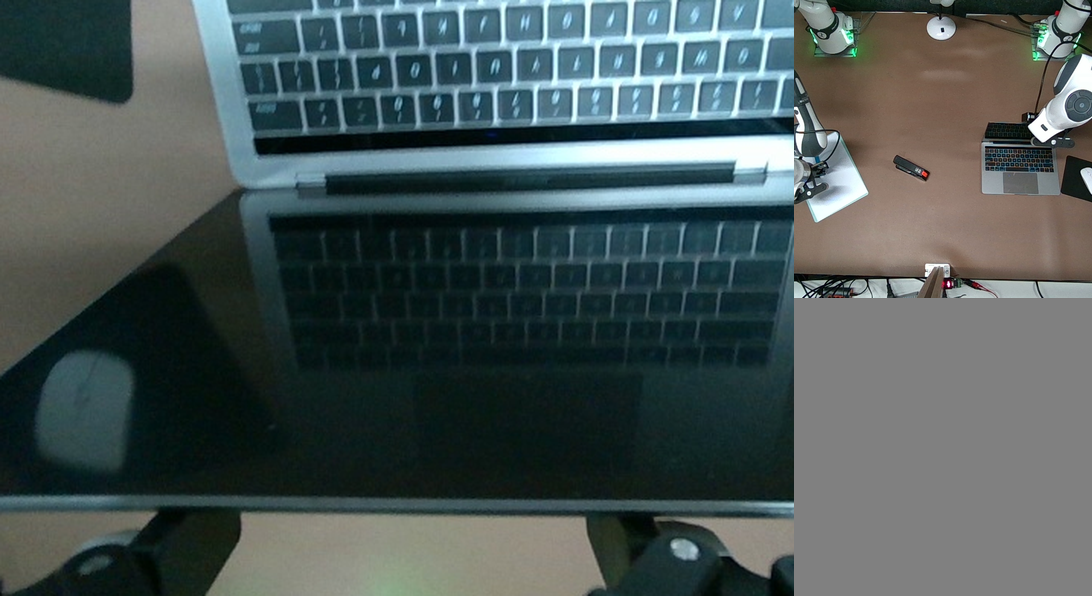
> From the jaws, how far left or right is the keyboard seen at column 525, row 40 in centimeters?
Looks like 4.3 cm right.
> Where is the keyboard seen at column 525, row 40 vertically relative to where my hand is pointing, in the wrist camera image in centimeters?
Approximately 14.5 cm up.
> How far does the arm still need to advance before the fingertips are even with the keyboard seen at column 525, row 40 in centimeters?
Roughly 11.8 cm ahead of the tips.
